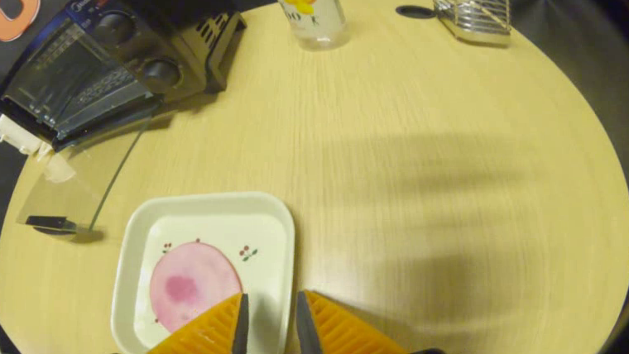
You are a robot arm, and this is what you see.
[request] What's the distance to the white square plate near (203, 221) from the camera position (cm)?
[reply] ~18.2 cm.
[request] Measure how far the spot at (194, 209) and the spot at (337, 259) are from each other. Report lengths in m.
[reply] ~0.113 m.
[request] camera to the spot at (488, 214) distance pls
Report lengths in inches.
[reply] ~5.7 in.
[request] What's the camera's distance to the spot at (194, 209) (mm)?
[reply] ~184 mm.
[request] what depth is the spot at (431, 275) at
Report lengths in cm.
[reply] ~13.5 cm.
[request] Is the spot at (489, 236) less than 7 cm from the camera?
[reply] Nope.
